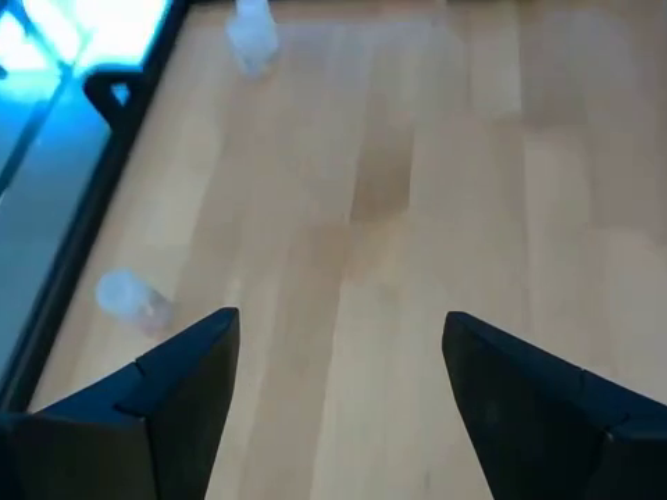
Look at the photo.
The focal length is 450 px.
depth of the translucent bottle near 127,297 Somewhere near 0.330 meters.
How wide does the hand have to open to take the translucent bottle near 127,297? Just about 0.032 meters.
